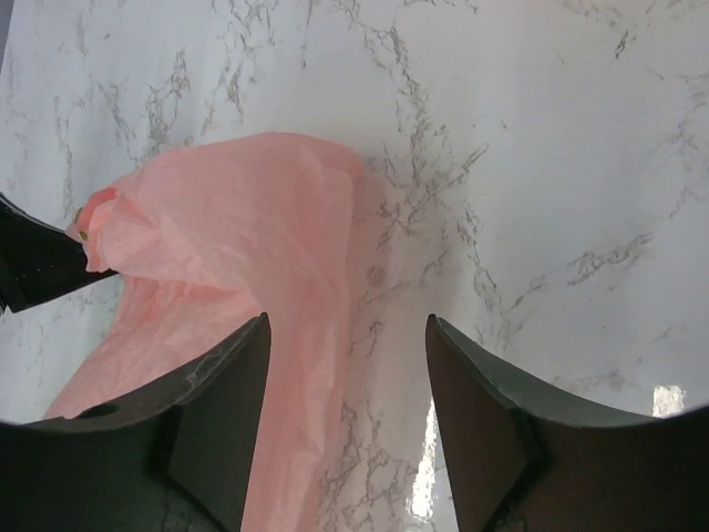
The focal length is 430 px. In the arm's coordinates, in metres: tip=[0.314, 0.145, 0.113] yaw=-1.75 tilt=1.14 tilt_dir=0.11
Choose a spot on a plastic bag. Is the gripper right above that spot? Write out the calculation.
Plastic bag: pixel (227, 232)
Spot straight below the gripper: (451, 335)
Error right in the picture ≈ -0.086 m
Error up in the picture ≈ 0.053 m
Picture right, in the arm's axes = (cos(yaw), sin(yaw)) = (cos(-1.75), sin(-1.75)) = (-0.178, -0.984)
Picture up, in the arm's axes = (-sin(yaw), cos(yaw)) = (0.984, -0.178)
Move = error right * picture right + error up * picture up = -0.086 * (-0.178, -0.984) + 0.053 * (0.984, -0.178) = (0.067, 0.075) m
Goal = tip + move = (0.314, 0.145) + (0.067, 0.075) = (0.381, 0.220) m
Distance to move = sqrt(0.067^2 + 0.075^2) = 0.101 m
Lined up (within 0.02 m)? 0.101 >= 0.02, so no
